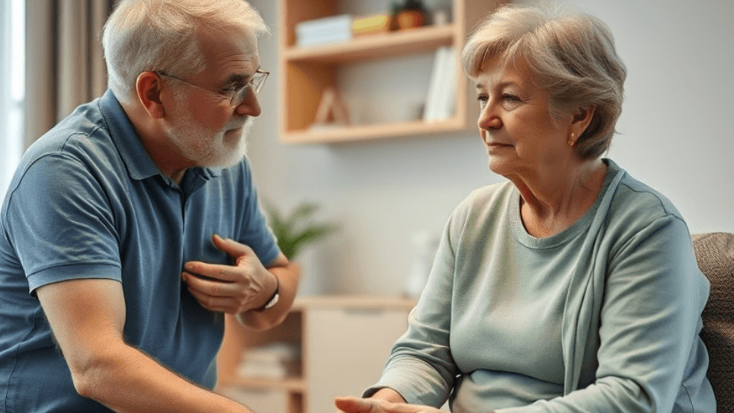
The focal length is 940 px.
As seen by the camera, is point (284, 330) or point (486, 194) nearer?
point (486, 194)

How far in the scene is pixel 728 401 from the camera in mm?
1616

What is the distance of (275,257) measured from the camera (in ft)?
6.96

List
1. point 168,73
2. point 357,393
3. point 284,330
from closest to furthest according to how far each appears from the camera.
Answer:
point 168,73 → point 357,393 → point 284,330

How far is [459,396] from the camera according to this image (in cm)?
168

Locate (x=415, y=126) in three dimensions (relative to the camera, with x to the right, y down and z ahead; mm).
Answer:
(199, -325, 3862)

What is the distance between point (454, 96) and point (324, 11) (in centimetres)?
92

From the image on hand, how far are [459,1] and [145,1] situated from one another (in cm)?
217

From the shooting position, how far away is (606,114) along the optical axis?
1602 millimetres

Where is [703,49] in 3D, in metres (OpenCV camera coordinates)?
(1.22, -0.57, 3.46)

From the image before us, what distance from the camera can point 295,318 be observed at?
14.4 feet

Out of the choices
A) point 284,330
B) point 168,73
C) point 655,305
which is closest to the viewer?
point 655,305

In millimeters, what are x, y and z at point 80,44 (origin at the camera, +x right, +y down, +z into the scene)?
(-1289, -729, 4202)

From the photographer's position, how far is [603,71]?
5.19 ft

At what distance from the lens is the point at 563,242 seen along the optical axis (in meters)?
1.57

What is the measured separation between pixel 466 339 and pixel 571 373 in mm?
223

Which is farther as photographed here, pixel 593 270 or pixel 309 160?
pixel 309 160

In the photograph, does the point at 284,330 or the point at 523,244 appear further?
the point at 284,330

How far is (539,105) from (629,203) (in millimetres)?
220

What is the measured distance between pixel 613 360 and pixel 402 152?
9.35 feet

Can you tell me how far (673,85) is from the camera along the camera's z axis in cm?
353

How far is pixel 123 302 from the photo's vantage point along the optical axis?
60.9 inches

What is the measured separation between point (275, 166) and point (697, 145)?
2.08m
